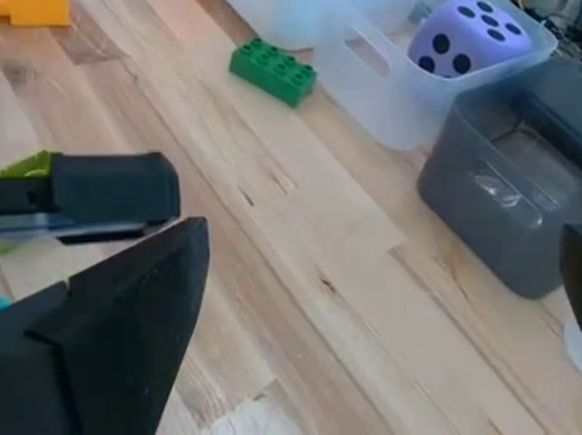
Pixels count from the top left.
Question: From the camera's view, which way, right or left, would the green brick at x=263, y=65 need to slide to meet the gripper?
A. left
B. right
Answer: B

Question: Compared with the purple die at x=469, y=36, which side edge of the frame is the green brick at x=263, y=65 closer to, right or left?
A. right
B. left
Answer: B

